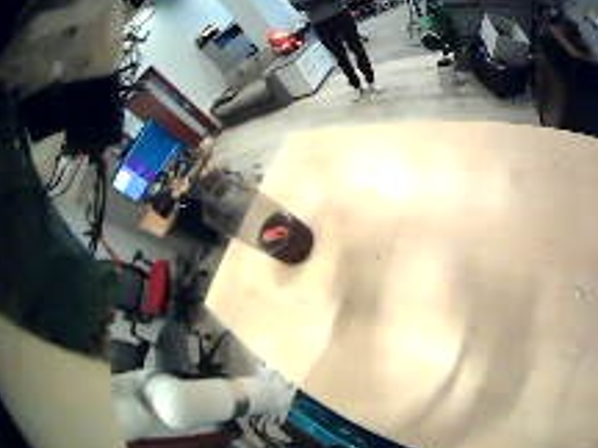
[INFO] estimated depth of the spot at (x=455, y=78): 4 ft.
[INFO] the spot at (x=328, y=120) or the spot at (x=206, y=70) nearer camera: The spot at (x=328, y=120).
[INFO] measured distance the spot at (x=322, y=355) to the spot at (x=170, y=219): 4 ft.
